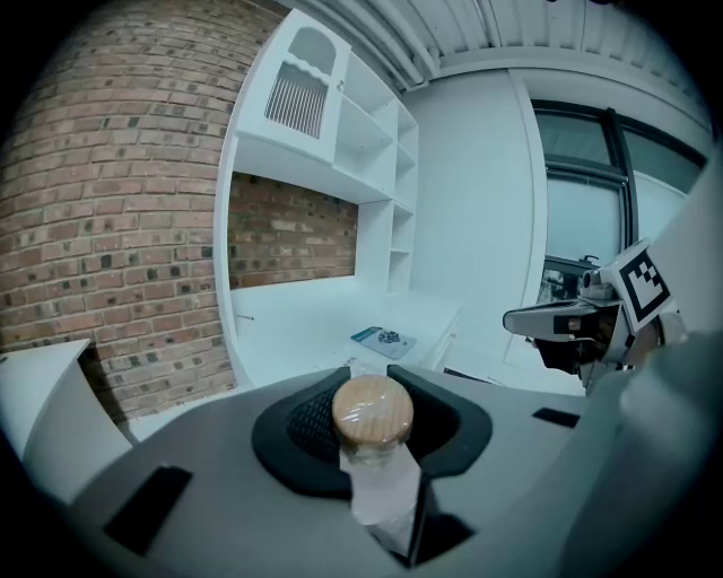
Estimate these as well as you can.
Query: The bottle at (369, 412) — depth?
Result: 7.5cm.
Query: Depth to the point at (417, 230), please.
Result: 119.9cm.
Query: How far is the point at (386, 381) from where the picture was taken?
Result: 8.9cm.
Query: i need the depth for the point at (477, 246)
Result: 101.2cm.
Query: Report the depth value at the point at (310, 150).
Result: 39.4cm.
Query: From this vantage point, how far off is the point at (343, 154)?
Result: 77.7cm.
